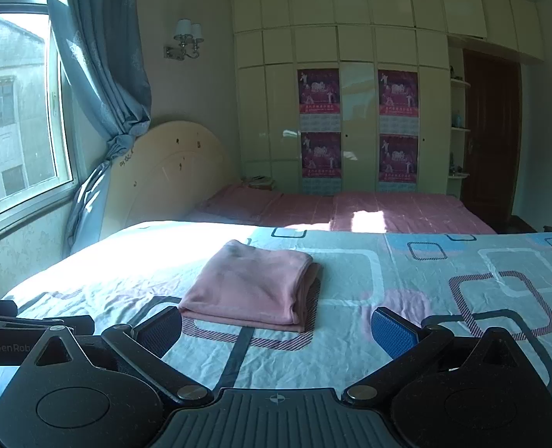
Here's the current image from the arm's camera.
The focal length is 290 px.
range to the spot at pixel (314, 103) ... 2.55 metres.
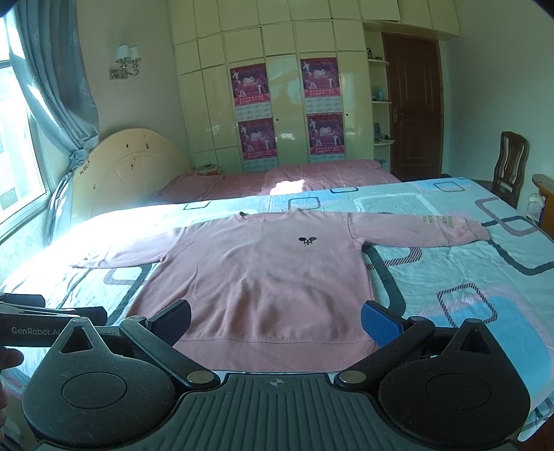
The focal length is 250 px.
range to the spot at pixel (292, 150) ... 2.75 metres.
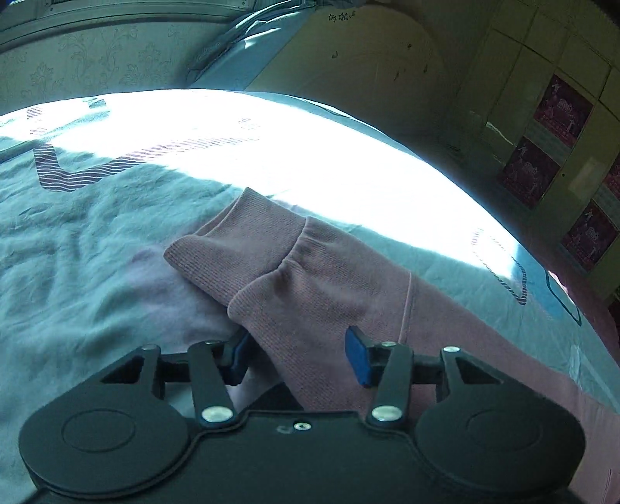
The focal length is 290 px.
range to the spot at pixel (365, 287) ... 0.18 metres.
